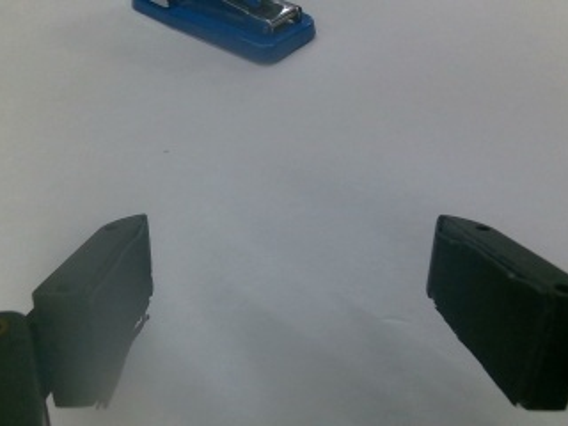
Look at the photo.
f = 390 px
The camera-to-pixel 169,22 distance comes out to 0.25m.
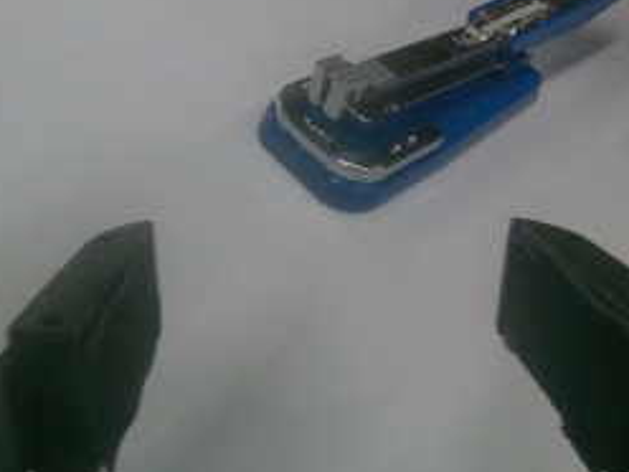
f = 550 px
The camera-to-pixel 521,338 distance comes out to 0.10m.
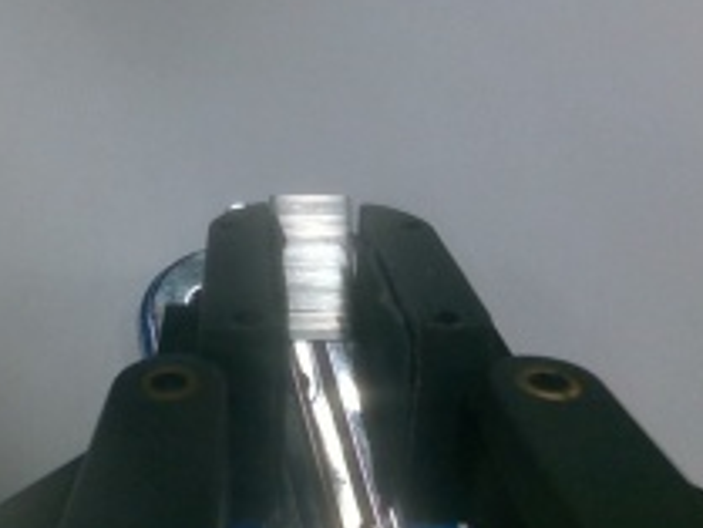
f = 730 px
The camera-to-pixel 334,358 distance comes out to 0.09m.
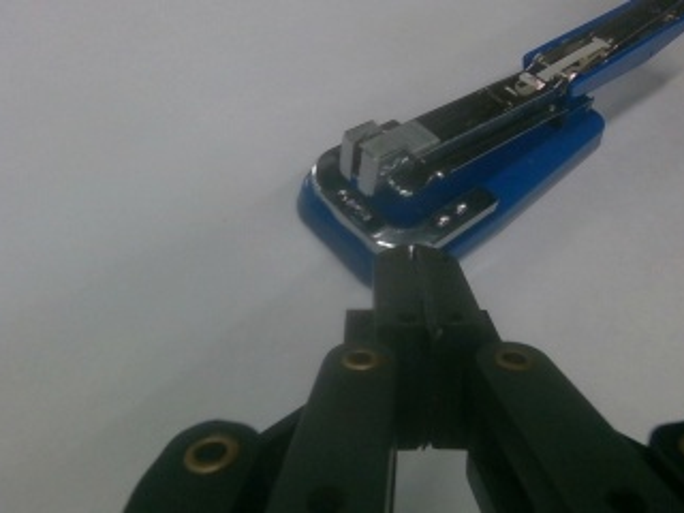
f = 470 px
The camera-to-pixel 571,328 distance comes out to 0.14m.
